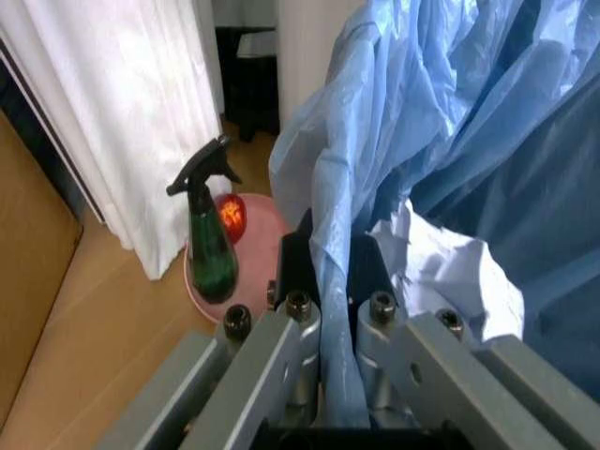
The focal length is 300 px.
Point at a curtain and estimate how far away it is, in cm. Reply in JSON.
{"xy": [122, 112], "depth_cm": 38.5}
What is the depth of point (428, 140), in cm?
16.7
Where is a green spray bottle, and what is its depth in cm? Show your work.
Pixel: (210, 246)
Endpoints: (195, 155), (233, 291)
Size in pixels = sqrt((233 - 195)^2 + (291 - 155)^2) = 141 px
Physical size: about 20.9 cm
Depth = focal length * physical size / size in pixels = 300 * 20.9 / 141 = 44.5 cm
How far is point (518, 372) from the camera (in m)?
0.068
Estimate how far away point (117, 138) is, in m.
0.390
